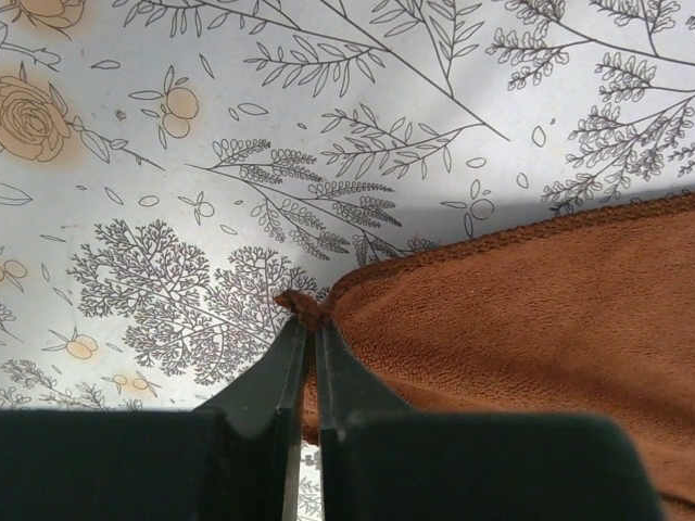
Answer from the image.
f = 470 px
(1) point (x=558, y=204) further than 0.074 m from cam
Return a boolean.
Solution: true
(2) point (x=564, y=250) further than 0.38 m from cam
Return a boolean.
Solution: false
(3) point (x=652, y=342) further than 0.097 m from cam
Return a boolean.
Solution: true
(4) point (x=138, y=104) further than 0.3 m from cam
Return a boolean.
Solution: false
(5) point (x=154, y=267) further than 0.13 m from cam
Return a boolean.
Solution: true
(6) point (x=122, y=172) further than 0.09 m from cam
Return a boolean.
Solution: true
